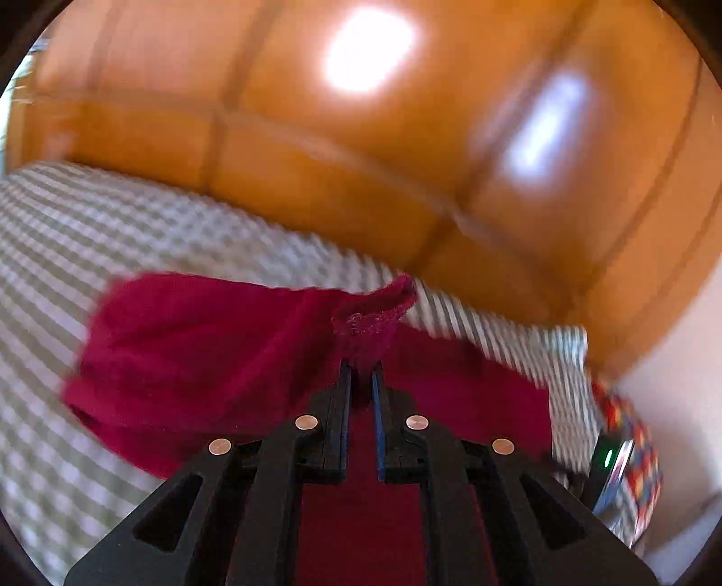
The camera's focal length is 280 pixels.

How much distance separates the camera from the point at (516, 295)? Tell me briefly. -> 546 mm or so.
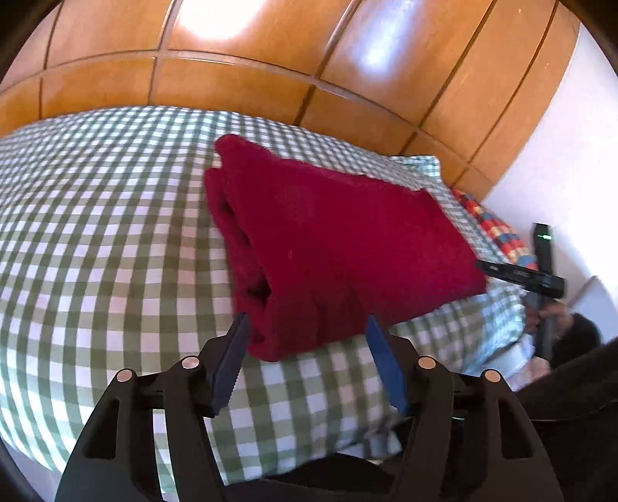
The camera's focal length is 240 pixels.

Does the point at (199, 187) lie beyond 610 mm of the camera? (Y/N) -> N.
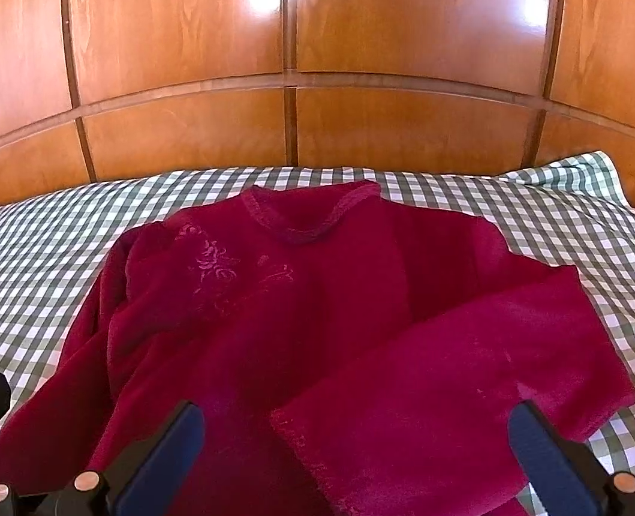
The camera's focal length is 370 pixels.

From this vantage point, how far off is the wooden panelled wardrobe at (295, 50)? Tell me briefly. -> Looks like 449 mm.
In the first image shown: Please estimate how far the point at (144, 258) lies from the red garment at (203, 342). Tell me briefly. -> 140 mm or so.
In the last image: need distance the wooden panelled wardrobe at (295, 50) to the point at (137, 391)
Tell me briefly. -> Roughly 454 mm.
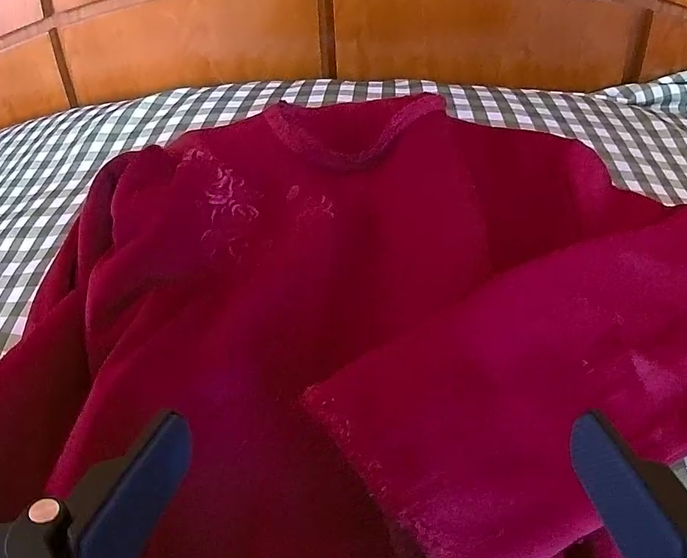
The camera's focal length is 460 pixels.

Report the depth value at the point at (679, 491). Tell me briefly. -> Around 63 mm.
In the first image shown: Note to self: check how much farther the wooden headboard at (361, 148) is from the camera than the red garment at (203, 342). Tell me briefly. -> 155 mm farther.
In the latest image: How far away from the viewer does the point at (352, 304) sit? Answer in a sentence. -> I'd estimate 216 mm.
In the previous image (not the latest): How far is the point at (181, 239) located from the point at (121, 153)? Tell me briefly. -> Around 375 mm, point to point.
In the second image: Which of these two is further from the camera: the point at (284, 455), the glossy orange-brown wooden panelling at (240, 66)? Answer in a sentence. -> The glossy orange-brown wooden panelling at (240, 66) sits farther back.
